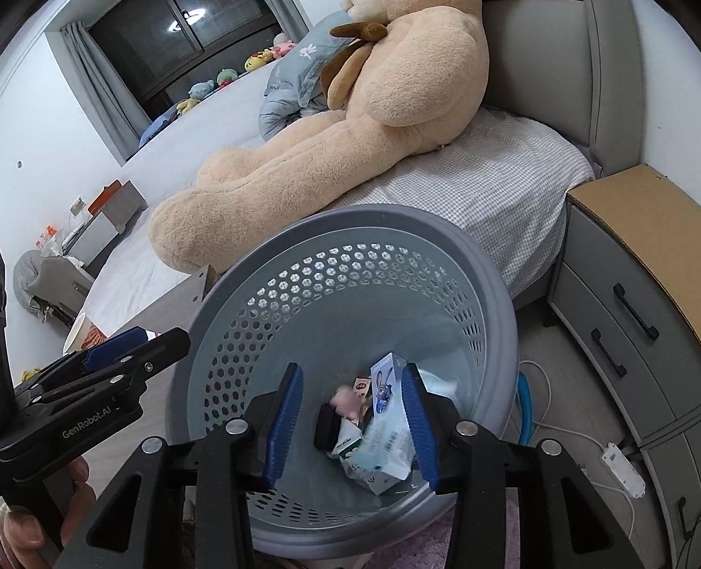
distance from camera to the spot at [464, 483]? 5.5 centimeters
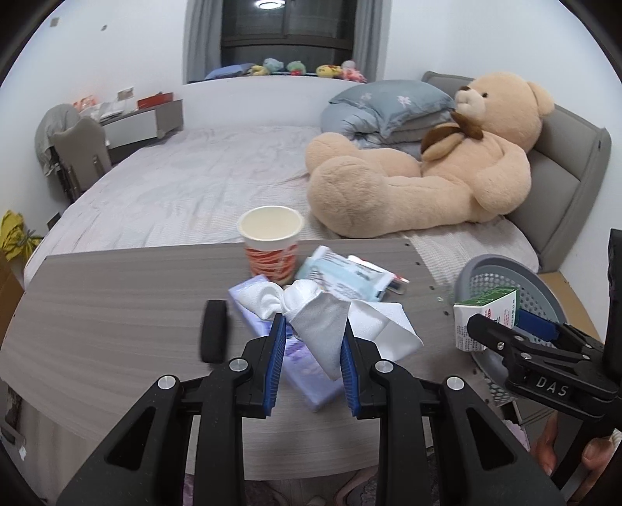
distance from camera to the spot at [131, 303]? 24.6 centimeters
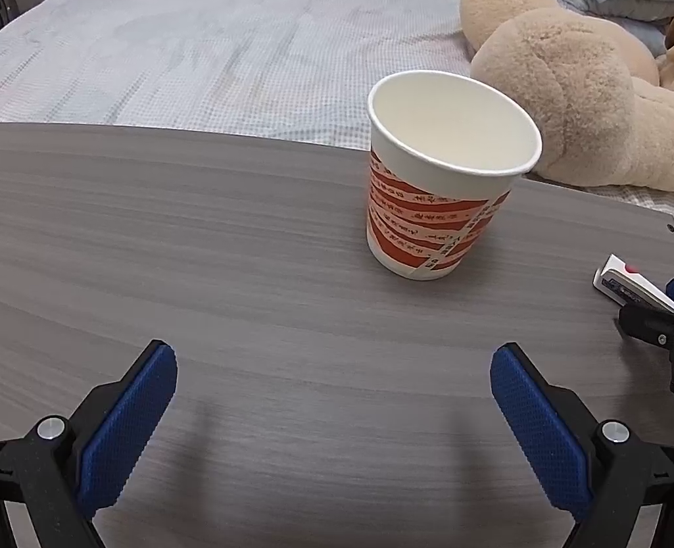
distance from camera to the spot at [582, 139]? 30.1 centimeters
